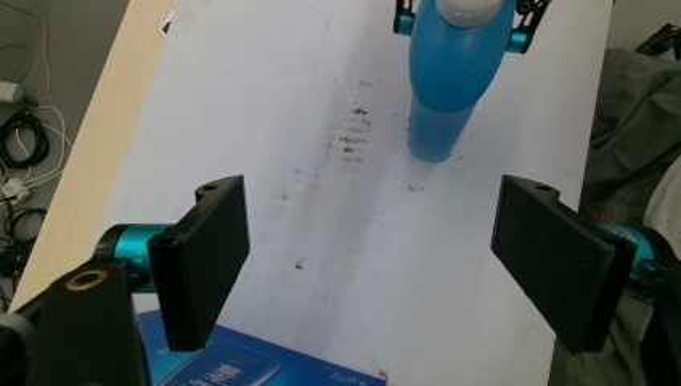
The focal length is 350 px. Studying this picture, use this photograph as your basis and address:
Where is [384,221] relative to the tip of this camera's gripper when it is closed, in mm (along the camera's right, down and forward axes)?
(36, 27, 254)

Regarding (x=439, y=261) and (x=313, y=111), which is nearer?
(x=439, y=261)

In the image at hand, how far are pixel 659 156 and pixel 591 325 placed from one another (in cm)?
42.1

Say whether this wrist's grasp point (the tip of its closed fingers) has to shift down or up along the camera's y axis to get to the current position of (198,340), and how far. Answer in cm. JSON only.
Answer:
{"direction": "down", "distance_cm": 3.0}

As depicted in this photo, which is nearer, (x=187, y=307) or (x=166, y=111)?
(x=187, y=307)

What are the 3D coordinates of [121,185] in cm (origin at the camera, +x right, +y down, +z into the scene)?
(-25.9, -0.9, 41.0)

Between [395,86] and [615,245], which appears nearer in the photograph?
[615,245]

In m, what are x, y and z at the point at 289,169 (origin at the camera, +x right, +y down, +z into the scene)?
(-0.056, -0.026, 0.387)

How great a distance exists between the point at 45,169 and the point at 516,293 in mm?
1453

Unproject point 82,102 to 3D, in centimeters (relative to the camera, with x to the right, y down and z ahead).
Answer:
(-90.4, -31.8, 121.1)

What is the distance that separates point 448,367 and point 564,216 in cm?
30.7

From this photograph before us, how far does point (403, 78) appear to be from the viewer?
1.280ft

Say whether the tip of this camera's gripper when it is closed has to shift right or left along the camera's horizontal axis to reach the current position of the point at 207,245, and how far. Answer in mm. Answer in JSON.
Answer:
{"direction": "left", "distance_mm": 40}

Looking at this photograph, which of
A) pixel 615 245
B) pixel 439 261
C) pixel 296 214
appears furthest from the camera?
pixel 296 214

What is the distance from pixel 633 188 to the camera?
386 mm

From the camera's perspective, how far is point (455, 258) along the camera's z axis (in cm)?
35.1

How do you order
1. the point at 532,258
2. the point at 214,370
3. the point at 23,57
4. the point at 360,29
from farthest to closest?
the point at 23,57 > the point at 360,29 > the point at 214,370 > the point at 532,258

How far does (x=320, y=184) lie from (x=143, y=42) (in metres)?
0.322

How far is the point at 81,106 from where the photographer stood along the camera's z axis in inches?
47.56

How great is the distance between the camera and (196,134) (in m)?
0.409

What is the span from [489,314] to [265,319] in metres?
0.224

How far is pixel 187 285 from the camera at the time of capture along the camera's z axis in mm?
71

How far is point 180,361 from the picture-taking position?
258 mm

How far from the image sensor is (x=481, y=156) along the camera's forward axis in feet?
1.197

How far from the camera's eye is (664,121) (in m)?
0.356

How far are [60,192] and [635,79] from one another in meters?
0.689

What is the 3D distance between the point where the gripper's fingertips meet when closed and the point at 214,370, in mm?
220
